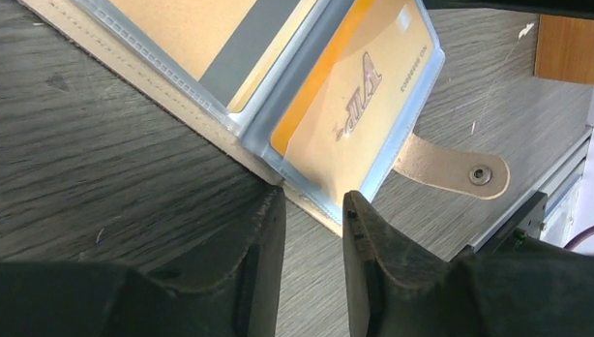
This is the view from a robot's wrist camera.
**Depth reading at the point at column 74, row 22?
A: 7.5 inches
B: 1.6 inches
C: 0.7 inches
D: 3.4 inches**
D: 3.4 inches

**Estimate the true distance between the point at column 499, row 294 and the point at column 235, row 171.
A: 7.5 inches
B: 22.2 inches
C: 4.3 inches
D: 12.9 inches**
C: 4.3 inches

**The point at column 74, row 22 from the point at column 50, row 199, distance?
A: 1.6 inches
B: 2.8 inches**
A: 1.6 inches

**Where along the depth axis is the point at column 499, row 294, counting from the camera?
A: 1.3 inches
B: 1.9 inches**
A: 1.3 inches

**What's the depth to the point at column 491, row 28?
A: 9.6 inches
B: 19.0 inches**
A: 9.6 inches

